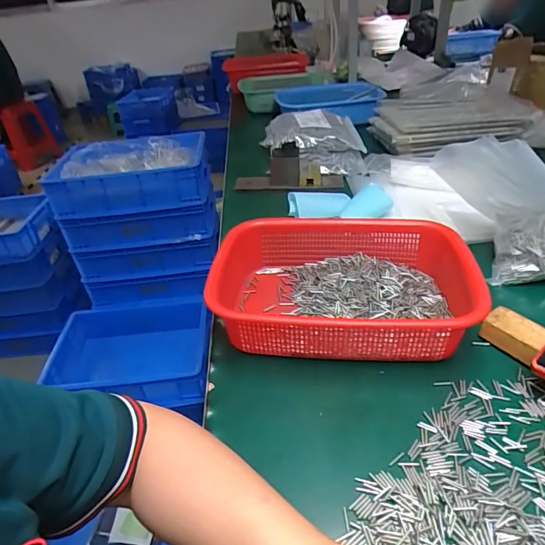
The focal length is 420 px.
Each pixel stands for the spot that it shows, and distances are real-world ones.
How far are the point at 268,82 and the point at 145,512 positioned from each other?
1.421m

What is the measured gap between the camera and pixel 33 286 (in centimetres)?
143.7

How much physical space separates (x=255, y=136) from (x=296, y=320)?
1.166 m

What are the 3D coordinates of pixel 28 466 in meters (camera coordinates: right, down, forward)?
(-0.139, 0.111, 0.238)

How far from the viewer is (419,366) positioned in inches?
17.19

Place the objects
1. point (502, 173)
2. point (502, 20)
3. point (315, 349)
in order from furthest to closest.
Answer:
point (502, 20)
point (502, 173)
point (315, 349)

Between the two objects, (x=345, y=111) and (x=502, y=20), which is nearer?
(x=345, y=111)

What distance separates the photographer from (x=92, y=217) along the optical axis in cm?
109.3

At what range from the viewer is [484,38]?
1.717m

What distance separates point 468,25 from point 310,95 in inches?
50.88

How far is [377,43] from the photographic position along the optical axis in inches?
73.14

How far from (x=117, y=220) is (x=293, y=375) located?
83.8 centimetres

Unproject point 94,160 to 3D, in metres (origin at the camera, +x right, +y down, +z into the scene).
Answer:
(-0.519, -0.327, 1.221)

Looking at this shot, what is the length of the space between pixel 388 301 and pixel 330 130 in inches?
20.37

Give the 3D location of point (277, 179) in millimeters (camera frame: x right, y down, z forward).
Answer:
(10, -185, 832)

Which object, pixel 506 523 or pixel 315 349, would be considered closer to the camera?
pixel 506 523

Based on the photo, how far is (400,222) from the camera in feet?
1.797

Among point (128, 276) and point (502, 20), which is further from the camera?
point (502, 20)

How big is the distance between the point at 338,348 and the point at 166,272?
0.864m

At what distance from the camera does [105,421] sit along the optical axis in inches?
11.89

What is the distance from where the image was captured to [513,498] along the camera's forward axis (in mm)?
320

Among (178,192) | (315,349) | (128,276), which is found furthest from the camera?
(128,276)

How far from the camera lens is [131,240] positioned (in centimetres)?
115.2
